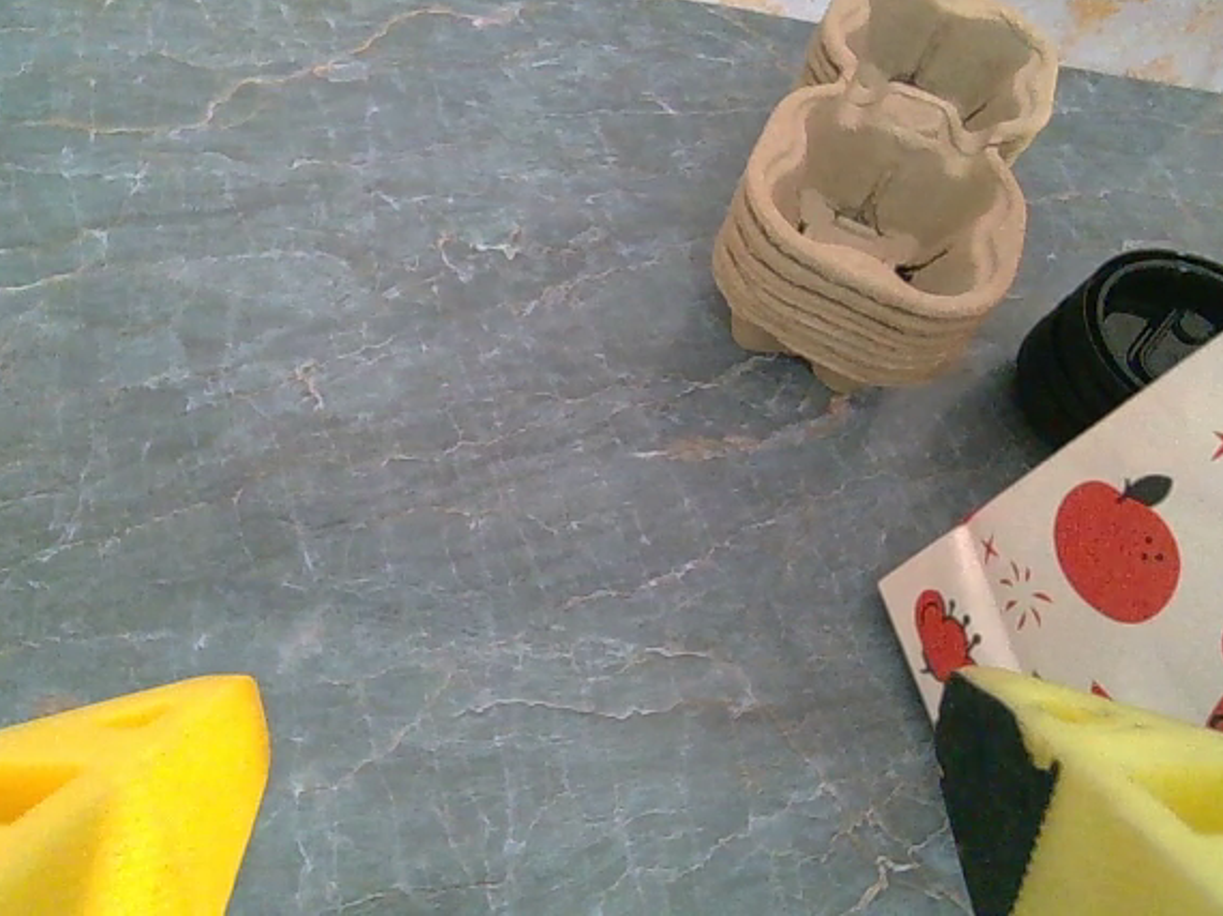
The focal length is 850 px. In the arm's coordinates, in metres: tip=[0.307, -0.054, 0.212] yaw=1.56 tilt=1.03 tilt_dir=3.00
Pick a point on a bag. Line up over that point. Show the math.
Bag: at (1142, 530)
Going straight down, the gripper lands at: (475, 853)
Offset right in the picture ≈ 0.149 m
Offset up in the picture ≈ 0.061 m
Picture right, in the arm's axes = (cos(yaw), sin(yaw)) = (cos(1.56), sin(1.56)) = (0.011, 1.000)
Picture up, in the arm's axes = (-sin(yaw), cos(yaw)) = (-1.000, 0.011)
Move = offset right · picture right + offset up · picture up = 0.149 · (0.011, 1.000) + 0.061 · (-1.000, 0.011) = (-0.059, 0.150) m
Target = tip + move = (0.307, -0.054) + (-0.059, 0.150) = (0.248, 0.096) m
Length of the move = √((-0.059)² + 0.150²) = 0.161 m
Lined up before the move (within 0.02 m)? 0.161 ≥ 0.02, so no
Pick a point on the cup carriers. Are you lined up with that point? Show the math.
Cup carriers: at (878, 209)
Going straight down, the gripper lands at: (475, 853)
Offset right in the picture ≈ 0.152 m
Offset up in the picture ≈ 0.243 m
Picture right, in the arm's axes = (cos(yaw), sin(yaw)) = (cos(1.56), sin(1.56)) = (0.011, 1.000)
Picture up, in the arm's axes = (-sin(yaw), cos(yaw)) = (-1.000, 0.011)
Move = offset right · picture right + offset up · picture up = 0.152 · (0.011, 1.000) + 0.243 · (-1.000, 0.011) = (-0.241, 0.155) m
Target = tip + move = (0.307, -0.054) + (-0.241, 0.155) = (0.066, 0.101) m
Length of the move = √((-0.241)² + 0.155²) = 0.287 m
Lined up (within 0.02 m)? 0.287 ≥ 0.02, so no
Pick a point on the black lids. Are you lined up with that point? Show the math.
Black lids: at (1121, 327)
Going straight down, the gripper lands at: (475, 853)
Offset right in the picture ≈ 0.254 m
Offset up in the picture ≈ 0.193 m
Picture right, in the arm's axes = (cos(yaw), sin(yaw)) = (cos(1.56), sin(1.56)) = (0.011, 1.000)
Picture up, in the arm's axes = (-sin(yaw), cos(yaw)) = (-1.000, 0.011)
Move = offset right · picture right + offset up · picture up = 0.254 · (0.011, 1.000) + 0.193 · (-1.000, 0.011) = (-0.190, 0.256) m
Target = tip + move = (0.307, -0.054) + (-0.190, 0.256) = (0.117, 0.202) m
Length of the move = √((-0.190)² + 0.256²) = 0.319 m
Lined up (within 0.02 m)? 0.319 ≥ 0.02, so no
